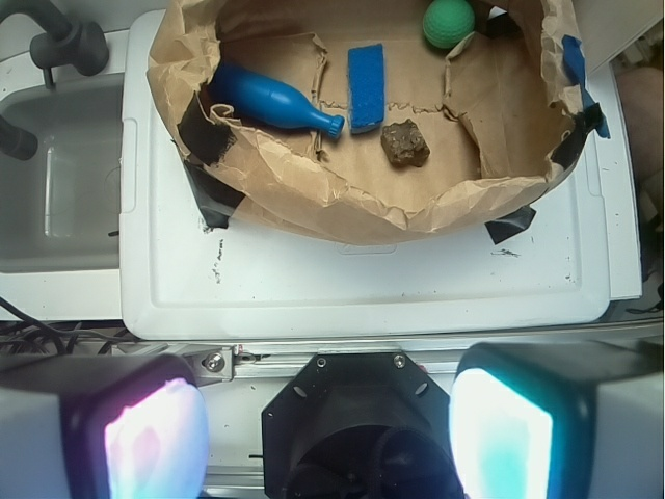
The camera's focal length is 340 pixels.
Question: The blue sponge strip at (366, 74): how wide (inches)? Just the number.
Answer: 1.1

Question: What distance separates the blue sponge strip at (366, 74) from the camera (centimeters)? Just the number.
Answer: 26.3

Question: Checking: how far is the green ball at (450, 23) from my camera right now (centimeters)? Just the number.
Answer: 25.5

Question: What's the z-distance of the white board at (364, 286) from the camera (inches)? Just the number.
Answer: 10.7

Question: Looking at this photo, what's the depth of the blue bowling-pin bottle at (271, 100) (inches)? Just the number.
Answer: 10.2

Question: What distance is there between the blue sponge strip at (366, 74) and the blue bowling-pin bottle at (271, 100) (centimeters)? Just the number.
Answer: 7.7

